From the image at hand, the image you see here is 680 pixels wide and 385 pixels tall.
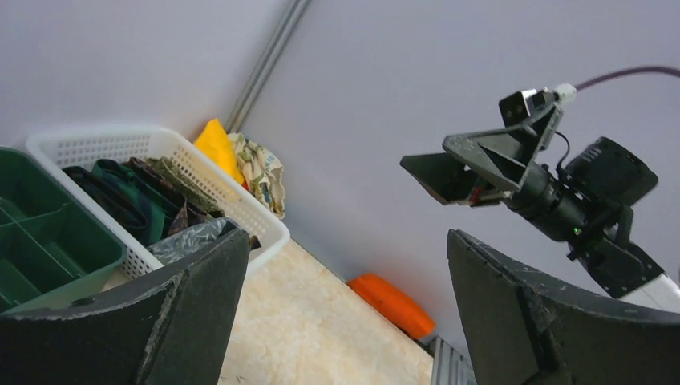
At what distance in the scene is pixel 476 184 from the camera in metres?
0.362

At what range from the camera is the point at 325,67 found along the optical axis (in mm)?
783

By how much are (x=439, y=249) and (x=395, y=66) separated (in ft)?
1.376

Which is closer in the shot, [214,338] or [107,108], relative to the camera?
[214,338]

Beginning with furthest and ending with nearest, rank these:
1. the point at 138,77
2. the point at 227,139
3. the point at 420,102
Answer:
the point at 227,139
the point at 420,102
the point at 138,77

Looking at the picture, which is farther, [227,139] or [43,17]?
[227,139]

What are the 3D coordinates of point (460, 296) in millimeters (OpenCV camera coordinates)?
(43, 39, 130)

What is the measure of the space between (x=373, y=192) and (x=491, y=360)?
2.360ft

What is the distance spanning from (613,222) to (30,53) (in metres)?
0.697

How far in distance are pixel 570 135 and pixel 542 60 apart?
155 millimetres

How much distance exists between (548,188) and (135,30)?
1.931 feet

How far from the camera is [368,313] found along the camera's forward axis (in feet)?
2.552

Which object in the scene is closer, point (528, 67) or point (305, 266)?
point (528, 67)

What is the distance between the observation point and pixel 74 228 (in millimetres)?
447

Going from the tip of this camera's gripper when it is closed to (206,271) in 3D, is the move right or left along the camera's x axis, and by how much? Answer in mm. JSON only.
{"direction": "left", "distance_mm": 42}

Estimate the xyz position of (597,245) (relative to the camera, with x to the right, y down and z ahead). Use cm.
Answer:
(26.9, 5.6, 36.6)

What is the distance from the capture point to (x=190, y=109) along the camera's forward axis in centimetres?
72.3

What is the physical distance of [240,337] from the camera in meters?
0.542

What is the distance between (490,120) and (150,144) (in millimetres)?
674

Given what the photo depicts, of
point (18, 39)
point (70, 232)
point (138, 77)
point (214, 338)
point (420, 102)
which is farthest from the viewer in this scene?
point (420, 102)

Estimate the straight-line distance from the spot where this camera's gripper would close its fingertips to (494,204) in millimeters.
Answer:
275

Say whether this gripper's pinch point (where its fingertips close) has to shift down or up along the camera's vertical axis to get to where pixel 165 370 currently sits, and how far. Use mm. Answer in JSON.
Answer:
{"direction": "down", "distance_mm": 24}

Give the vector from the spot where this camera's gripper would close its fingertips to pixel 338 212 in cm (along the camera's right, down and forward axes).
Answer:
(-1.7, 3.1, 70.7)

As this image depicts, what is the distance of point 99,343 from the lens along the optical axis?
0.061 meters

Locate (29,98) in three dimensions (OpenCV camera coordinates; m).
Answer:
(-0.410, -0.122, 0.444)

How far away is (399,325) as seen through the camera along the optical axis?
2.596 ft

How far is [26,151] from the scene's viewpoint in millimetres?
456
